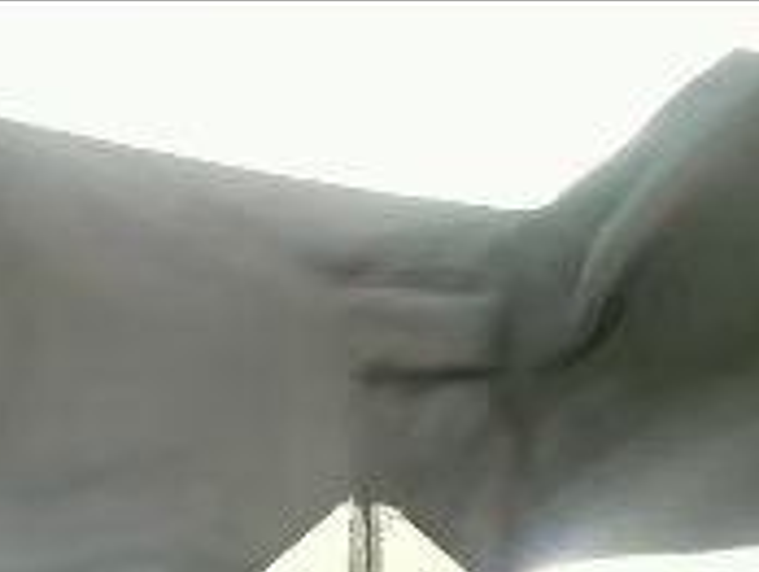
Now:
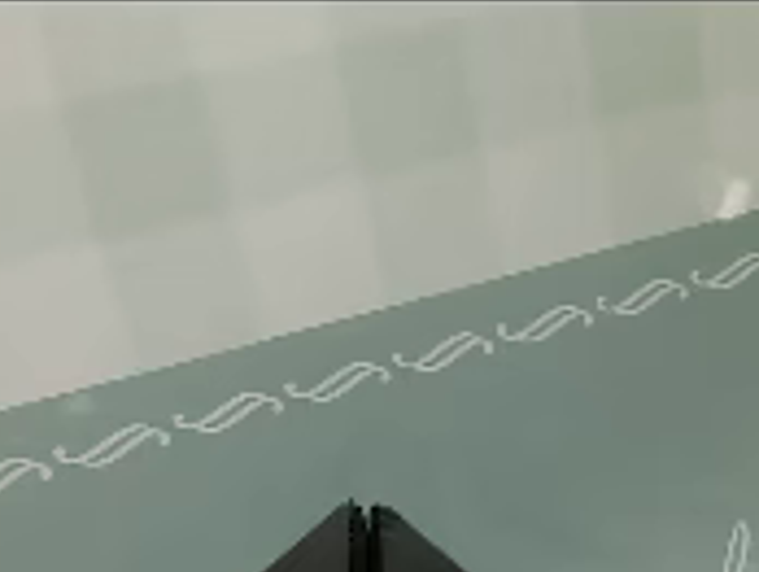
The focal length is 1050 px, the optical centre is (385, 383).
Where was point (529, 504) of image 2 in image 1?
out of view
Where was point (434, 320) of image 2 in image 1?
out of view
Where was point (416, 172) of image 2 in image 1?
out of view
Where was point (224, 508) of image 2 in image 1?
out of view
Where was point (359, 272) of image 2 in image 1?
out of view
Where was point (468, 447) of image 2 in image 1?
out of view
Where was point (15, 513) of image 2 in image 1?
out of view
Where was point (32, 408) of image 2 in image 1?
out of view
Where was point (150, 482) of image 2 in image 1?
out of view
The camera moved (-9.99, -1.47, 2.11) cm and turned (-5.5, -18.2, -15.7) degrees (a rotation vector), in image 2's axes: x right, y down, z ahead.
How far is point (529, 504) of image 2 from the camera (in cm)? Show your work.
Same point in image 1: out of view, so can't triangulate
Depth by eye ≈ 35.1 cm
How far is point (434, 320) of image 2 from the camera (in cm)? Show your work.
Same point in image 1: out of view, so can't triangulate
Depth by eye ≈ 33.1 cm
